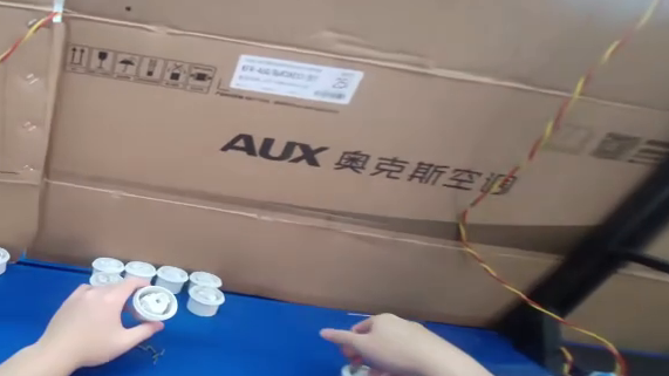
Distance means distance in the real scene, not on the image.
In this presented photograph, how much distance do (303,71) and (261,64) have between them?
5.0 cm

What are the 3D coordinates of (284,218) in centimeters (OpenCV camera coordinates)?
(-6.1, 5.6, 57.3)

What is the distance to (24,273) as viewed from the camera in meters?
0.42

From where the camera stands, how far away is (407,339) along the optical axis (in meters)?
0.41

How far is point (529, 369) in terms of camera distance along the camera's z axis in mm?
781

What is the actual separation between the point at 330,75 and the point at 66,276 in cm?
51.8

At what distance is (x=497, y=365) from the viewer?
75.8 centimetres

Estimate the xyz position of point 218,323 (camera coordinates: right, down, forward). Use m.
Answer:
(-0.132, 0.239, 0.489)

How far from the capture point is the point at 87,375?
0.940 feet

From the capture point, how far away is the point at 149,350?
14.77 inches

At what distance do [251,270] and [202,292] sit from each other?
0.10m

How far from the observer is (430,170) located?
2.015ft

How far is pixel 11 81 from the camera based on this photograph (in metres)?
0.34

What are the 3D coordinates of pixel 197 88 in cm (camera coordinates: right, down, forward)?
(-14.7, -16.2, 44.9)

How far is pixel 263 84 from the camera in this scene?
0.48 m
